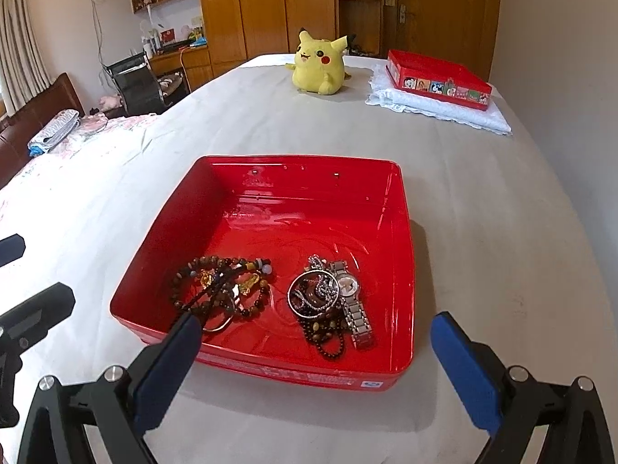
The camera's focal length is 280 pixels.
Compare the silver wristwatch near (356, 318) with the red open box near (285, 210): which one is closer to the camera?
The silver wristwatch.
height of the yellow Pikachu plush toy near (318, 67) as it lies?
125 millimeters.
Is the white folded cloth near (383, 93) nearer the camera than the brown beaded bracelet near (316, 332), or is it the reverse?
The brown beaded bracelet.
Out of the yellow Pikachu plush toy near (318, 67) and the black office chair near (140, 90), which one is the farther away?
The black office chair.
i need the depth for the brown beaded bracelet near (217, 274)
269 millimeters.
